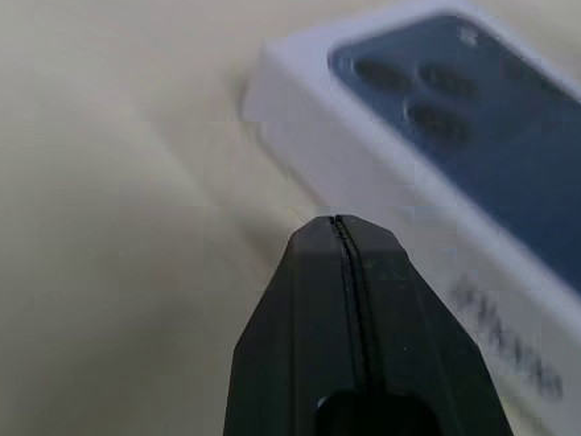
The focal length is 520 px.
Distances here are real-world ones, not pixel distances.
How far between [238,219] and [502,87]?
0.08m

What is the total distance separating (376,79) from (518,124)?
0.130 ft

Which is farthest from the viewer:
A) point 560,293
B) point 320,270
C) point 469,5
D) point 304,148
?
point 469,5

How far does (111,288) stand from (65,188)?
26 mm

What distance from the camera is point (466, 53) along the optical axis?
0.483 feet

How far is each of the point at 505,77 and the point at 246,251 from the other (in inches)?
3.58

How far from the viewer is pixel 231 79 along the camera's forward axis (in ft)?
0.48

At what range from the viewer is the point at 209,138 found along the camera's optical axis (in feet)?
0.43

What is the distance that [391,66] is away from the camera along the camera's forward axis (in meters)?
0.13

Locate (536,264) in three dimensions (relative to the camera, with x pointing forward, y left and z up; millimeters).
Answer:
(103, -49, -9)

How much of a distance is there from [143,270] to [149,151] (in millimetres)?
32

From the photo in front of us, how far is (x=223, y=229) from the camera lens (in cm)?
11.7

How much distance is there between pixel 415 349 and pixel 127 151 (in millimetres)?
85

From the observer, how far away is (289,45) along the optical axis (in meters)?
0.13

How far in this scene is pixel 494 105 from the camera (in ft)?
0.44

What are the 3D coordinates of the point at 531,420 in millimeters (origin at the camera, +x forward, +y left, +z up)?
(111, -51, -43)

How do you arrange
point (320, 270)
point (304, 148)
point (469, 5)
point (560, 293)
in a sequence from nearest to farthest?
point (320, 270)
point (560, 293)
point (304, 148)
point (469, 5)

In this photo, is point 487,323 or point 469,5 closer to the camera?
point 487,323

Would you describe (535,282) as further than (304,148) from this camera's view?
No

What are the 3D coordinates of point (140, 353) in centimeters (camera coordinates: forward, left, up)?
(9.3, 2.6, -2.4)

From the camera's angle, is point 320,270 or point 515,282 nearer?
point 320,270

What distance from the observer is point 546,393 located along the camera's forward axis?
0.11m

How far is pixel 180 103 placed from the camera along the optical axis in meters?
0.14
